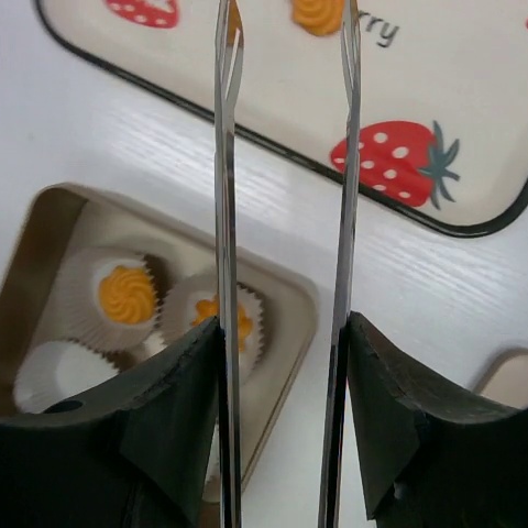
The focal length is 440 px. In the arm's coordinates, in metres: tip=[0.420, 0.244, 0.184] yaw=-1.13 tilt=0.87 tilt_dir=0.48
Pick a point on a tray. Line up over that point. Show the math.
Tray: pixel (475, 87)
Where the gripper would land: (304, 292)
Error right in the picture: about 0.115 m
Error up in the picture: about 0.135 m
Picture right, in the arm's axes = (cos(yaw), sin(yaw)) = (cos(-1.13), sin(-1.13)) = (0.427, -0.904)
Picture up, in the arm's axes = (-sin(yaw), cos(yaw)) = (0.904, 0.427)
Move = error right * picture right + error up * picture up = 0.115 * (0.427, -0.904) + 0.135 * (0.904, 0.427) = (0.171, -0.046) m
Target = tip + move = (0.420, 0.244) + (0.171, -0.046) = (0.591, 0.198) m
Distance to move = sqrt(0.171^2 + (-0.046)^2) = 0.177 m
Lined up before the move (within 0.02 m)? 0.177 >= 0.02, so no
